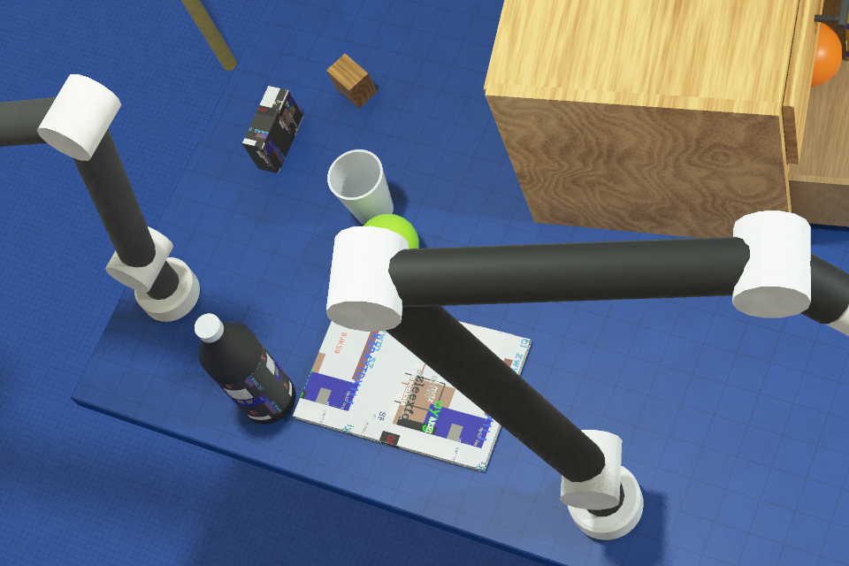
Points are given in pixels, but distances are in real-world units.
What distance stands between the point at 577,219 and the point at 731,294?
26.81 inches

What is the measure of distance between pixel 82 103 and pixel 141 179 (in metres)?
1.456

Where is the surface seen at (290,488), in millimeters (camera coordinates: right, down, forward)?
(-219, 337, 2797)

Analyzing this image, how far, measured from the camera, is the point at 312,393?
2076 millimetres

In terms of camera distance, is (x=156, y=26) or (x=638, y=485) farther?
(x=156, y=26)

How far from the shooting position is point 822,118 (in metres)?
2.065

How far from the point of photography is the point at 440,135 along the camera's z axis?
7.230ft

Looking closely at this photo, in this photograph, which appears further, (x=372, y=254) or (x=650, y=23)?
(x=650, y=23)

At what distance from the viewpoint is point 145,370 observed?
215.8cm

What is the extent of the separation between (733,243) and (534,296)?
0.169 m

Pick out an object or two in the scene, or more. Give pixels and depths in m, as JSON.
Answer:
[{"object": "block", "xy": [351, 80], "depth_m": 2.217}, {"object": "box", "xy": [272, 129], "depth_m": 2.193}]

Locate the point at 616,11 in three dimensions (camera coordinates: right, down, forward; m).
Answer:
(0.209, -0.295, 1.858)

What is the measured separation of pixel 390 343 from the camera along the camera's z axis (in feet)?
6.826

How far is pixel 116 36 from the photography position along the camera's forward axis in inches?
129.56

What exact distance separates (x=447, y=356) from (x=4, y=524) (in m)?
1.590

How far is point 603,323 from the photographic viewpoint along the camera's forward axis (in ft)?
6.683

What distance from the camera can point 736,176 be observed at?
189.4 cm

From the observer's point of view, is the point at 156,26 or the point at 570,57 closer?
the point at 570,57
